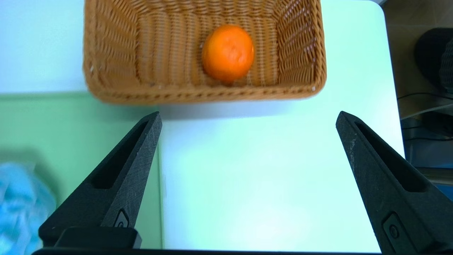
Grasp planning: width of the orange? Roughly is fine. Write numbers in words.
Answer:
Three inches.
